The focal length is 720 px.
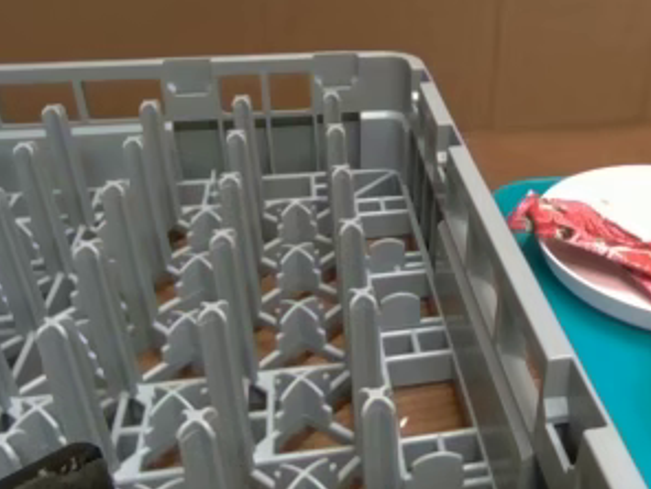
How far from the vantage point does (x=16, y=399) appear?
346mm

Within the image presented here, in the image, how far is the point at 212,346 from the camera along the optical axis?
0.863 feet

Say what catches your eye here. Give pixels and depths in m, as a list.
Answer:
- wrapper [623, 252]: 0.382 m

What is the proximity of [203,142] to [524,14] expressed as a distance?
274 mm

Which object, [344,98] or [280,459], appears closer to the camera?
[280,459]

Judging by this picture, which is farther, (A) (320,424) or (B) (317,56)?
(B) (317,56)

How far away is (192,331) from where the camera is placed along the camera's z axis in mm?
365

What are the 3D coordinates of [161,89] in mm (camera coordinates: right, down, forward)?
(-102, -100, 483)

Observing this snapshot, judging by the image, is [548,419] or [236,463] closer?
[548,419]

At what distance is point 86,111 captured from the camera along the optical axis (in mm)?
492

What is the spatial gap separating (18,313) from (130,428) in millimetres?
93

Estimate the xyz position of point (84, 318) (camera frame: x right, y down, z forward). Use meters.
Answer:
(-0.103, 0.032, 0.340)

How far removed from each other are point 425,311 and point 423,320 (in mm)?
17

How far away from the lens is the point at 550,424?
0.689ft

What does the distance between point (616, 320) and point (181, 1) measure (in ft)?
1.272

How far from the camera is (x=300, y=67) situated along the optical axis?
18.69 inches

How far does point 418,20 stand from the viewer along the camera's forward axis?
1.832 feet

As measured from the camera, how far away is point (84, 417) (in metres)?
0.286
